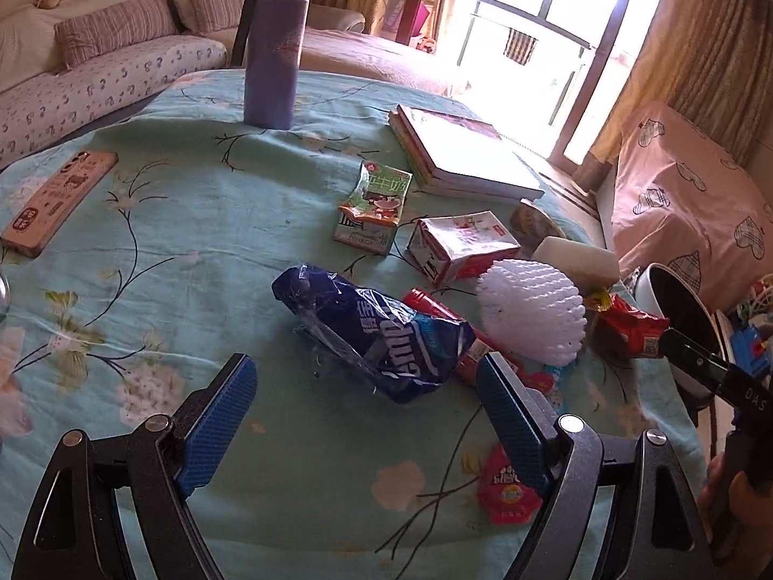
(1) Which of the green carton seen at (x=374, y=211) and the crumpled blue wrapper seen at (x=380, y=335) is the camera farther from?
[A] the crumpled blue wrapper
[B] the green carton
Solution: [B] the green carton
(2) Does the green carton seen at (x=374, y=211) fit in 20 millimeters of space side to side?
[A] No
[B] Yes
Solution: [A] No
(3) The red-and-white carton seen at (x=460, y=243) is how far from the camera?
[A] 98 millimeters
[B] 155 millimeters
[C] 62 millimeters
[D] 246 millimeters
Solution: [D] 246 millimeters
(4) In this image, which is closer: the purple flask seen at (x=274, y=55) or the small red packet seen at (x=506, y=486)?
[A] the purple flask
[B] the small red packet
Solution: [B] the small red packet
